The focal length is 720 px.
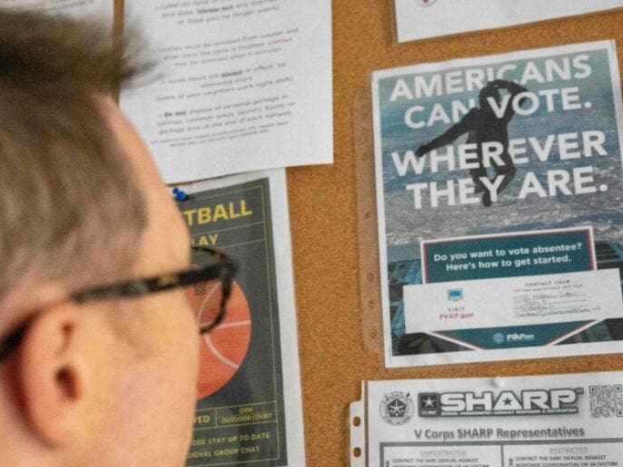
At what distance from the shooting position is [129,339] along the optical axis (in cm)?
43

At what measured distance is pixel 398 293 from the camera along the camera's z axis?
2.23ft

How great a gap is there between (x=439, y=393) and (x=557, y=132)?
26 centimetres

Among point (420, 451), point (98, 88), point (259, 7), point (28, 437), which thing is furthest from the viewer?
point (259, 7)

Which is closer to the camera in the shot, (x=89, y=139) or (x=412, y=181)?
(x=89, y=139)

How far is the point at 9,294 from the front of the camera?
1.23 ft

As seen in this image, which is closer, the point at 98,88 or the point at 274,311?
the point at 98,88

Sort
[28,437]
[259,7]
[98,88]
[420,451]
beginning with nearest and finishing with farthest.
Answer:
[28,437], [98,88], [420,451], [259,7]

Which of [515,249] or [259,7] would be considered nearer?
[515,249]

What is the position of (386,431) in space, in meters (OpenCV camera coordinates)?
(0.07, 0.18, 0.66)

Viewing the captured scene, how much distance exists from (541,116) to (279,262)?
29 centimetres

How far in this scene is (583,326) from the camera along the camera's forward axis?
629 millimetres

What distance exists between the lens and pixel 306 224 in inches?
28.5

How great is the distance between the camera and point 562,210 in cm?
65

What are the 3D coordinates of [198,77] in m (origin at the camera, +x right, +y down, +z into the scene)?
(-0.12, -0.17, 0.79)

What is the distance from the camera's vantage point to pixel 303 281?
0.71 metres

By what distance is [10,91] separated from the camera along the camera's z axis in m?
0.39

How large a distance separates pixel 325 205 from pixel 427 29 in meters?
0.21

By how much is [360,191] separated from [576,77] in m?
0.23

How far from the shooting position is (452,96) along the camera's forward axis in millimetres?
705

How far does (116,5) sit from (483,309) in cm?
55

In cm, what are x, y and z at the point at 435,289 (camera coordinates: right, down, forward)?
(11, 5, 67)

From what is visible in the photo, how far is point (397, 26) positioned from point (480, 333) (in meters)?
0.32
